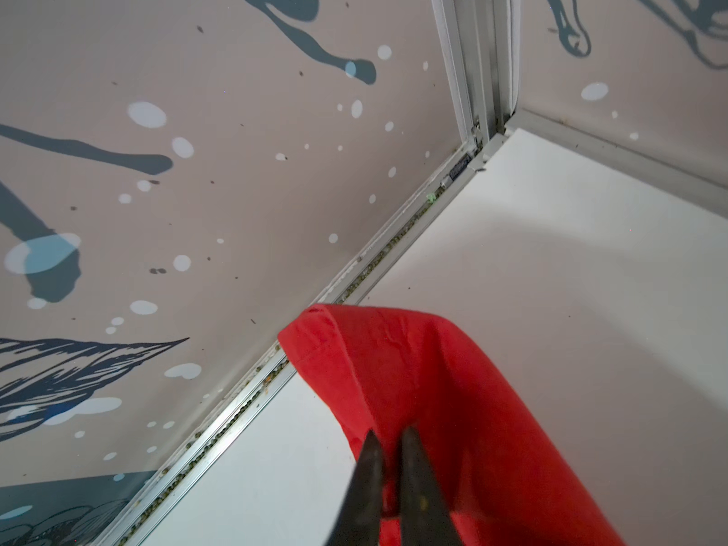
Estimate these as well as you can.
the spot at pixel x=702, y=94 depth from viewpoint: 16 cm.
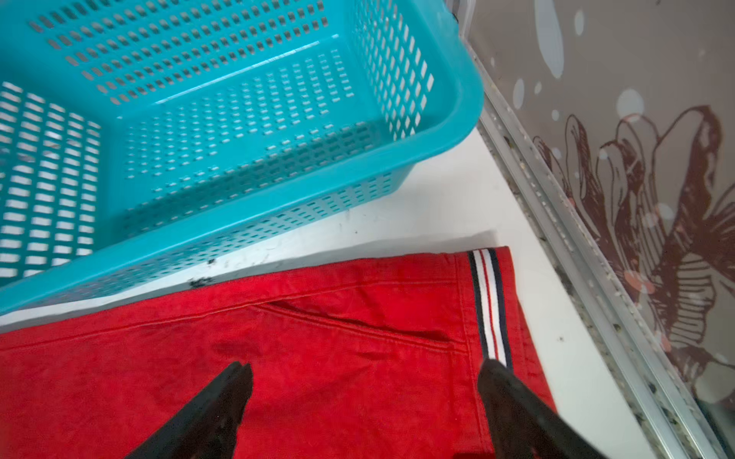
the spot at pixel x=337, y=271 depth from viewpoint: 21 cm.
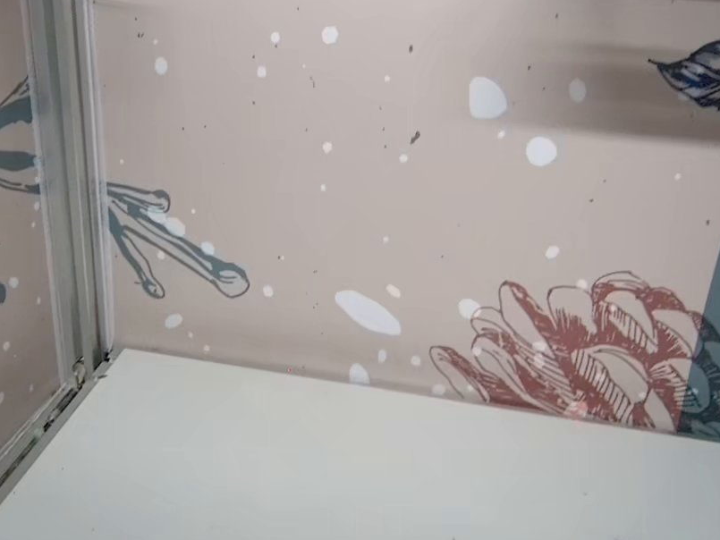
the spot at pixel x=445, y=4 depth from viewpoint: 47 cm.
